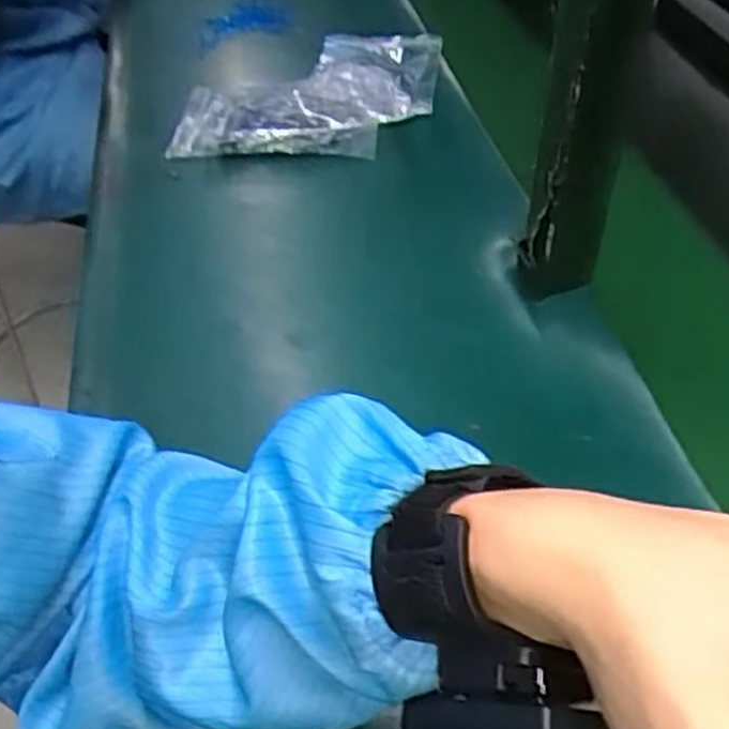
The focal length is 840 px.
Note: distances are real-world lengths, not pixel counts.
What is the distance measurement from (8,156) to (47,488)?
3.314 ft

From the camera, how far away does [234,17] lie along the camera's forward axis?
106.4 cm

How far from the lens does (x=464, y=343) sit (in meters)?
0.601

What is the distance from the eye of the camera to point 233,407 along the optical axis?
65.6 centimetres

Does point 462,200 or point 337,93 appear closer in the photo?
point 462,200

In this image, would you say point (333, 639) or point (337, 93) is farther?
point (337, 93)

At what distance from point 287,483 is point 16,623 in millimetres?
119

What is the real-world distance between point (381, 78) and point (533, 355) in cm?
38.6

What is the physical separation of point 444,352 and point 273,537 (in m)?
0.362

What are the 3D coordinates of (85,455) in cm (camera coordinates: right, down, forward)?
(-11.5, 3.8, 34.8)

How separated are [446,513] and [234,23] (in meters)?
0.983

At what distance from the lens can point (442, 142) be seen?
785 mm

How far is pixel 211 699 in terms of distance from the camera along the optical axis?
27.9 centimetres

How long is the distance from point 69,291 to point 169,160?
970mm

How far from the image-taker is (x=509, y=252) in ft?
2.112

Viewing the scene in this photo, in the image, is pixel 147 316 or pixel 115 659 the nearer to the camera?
pixel 115 659

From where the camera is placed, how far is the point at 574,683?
23.4 cm

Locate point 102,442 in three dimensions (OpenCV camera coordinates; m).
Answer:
(-0.112, 0.033, 0.359)

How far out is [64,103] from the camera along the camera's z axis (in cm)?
124.6

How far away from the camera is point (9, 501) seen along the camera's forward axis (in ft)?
0.990

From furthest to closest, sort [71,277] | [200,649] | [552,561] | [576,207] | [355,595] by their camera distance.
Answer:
[71,277]
[576,207]
[200,649]
[355,595]
[552,561]

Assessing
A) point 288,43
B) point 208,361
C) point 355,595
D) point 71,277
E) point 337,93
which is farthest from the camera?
point 71,277

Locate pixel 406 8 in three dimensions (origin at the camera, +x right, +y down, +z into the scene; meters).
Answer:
(0.054, -0.456, 1.078)
